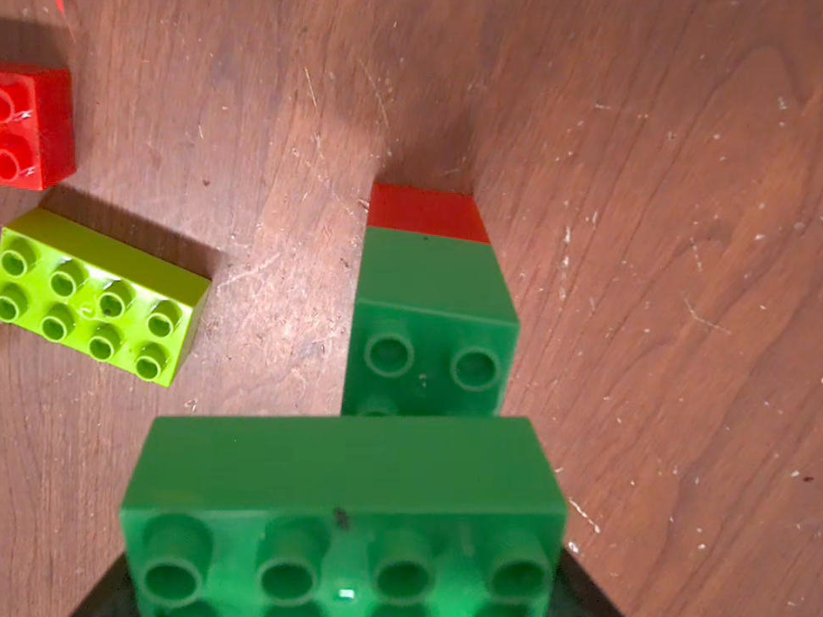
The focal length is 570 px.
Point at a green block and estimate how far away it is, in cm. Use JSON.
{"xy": [429, 302], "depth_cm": 10.9}
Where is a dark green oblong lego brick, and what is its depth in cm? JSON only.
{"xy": [345, 479], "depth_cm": 8.2}
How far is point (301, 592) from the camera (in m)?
0.079
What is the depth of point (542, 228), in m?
0.180
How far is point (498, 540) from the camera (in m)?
0.081
